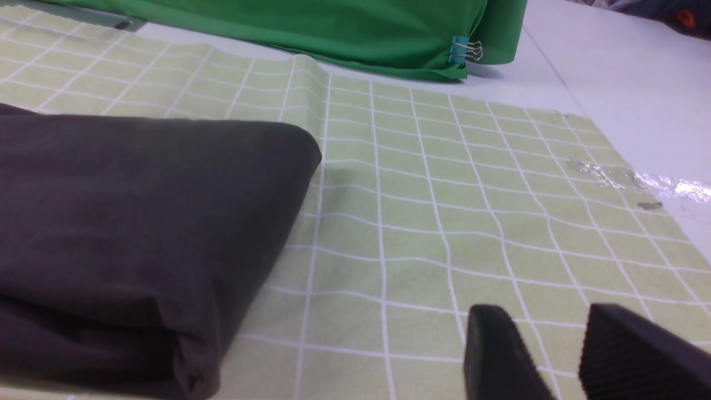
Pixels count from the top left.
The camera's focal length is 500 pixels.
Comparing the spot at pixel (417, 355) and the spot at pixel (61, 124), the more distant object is the spot at pixel (61, 124).
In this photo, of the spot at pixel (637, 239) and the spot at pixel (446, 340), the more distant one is the spot at pixel (637, 239).
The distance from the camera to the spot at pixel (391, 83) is 63 cm.
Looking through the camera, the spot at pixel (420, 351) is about 29 cm away.
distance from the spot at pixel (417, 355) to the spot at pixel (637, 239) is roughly 26 cm
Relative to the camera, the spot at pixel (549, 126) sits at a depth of 60 cm.
